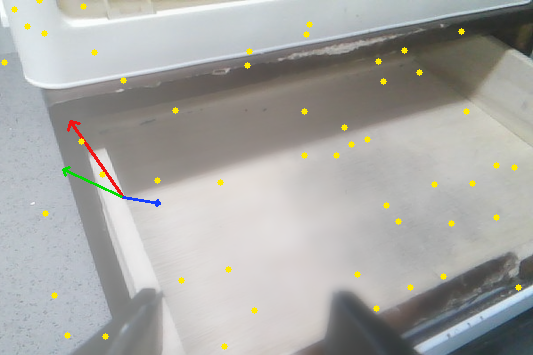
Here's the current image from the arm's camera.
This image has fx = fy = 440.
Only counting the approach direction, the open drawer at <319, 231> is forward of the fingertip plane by 14.3 centimeters.
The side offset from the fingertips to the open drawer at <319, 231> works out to 4.5 centimeters to the right.
